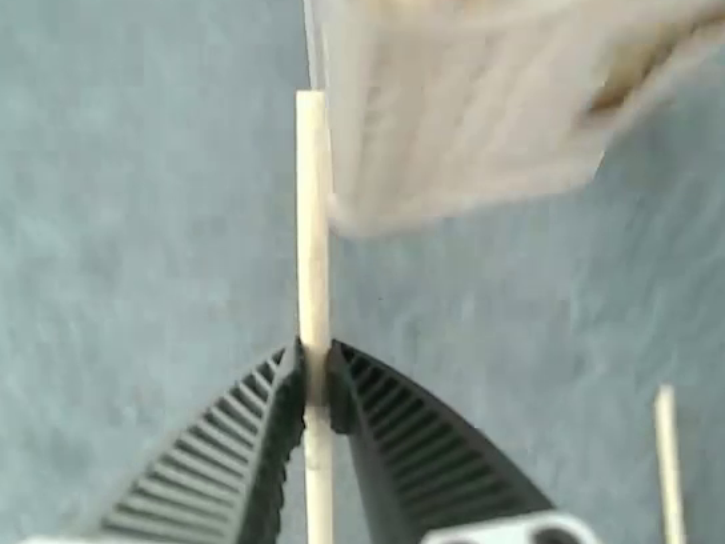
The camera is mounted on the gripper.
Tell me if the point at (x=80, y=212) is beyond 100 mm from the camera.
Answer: Yes
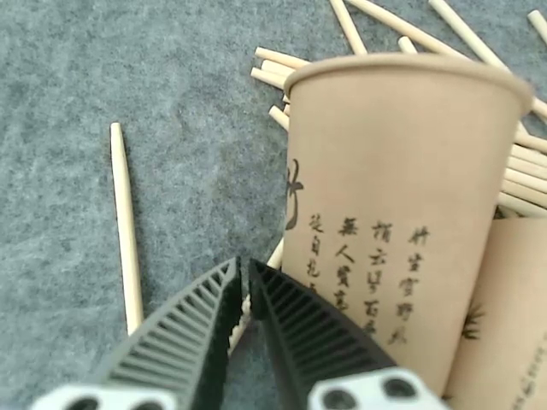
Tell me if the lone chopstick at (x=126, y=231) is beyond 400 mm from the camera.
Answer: No
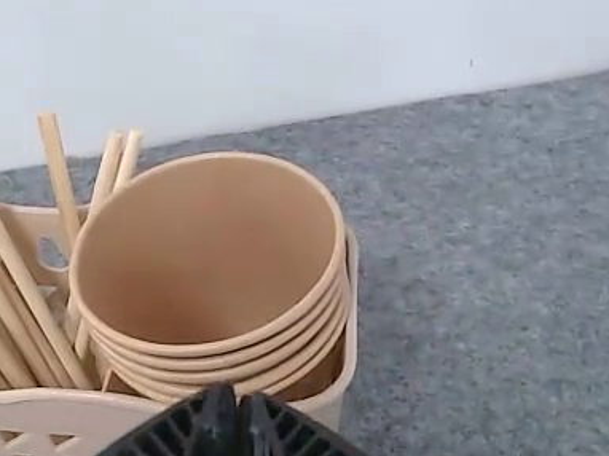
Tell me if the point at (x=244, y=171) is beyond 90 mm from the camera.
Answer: Yes
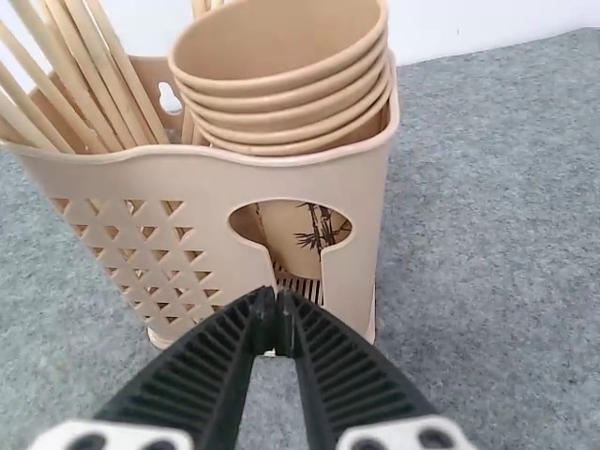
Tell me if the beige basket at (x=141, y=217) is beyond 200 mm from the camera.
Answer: No
